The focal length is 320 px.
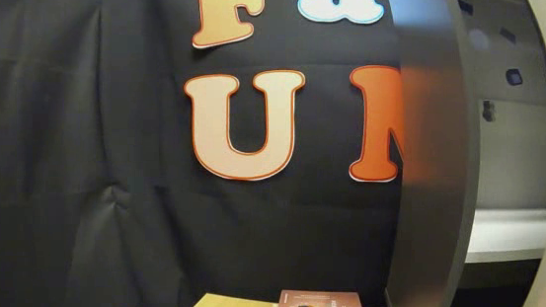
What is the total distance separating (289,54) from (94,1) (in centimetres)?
67.2

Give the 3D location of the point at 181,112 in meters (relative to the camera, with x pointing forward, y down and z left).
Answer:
(0.832, -0.131, 0.249)

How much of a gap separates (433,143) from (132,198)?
0.758 meters

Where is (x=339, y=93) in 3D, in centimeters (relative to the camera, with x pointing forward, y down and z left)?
(73.2, -16.2, -16.1)

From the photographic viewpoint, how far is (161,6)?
0.839 meters

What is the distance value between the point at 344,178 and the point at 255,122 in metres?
0.264

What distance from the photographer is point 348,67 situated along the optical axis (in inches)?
28.77

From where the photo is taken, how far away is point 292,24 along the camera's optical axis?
77.1 centimetres

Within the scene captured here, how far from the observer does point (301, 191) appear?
2.461ft

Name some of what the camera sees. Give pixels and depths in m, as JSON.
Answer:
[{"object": "cabinet", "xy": [429, 139], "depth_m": 0.438}]

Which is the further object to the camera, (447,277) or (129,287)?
(129,287)

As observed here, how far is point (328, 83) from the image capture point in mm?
739

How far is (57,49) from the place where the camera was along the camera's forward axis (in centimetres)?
65.7

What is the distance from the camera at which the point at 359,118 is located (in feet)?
2.357

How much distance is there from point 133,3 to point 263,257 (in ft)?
3.108

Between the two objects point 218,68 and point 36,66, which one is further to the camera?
point 218,68

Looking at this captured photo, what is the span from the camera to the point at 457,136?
0.324 metres

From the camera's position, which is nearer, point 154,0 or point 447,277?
point 447,277
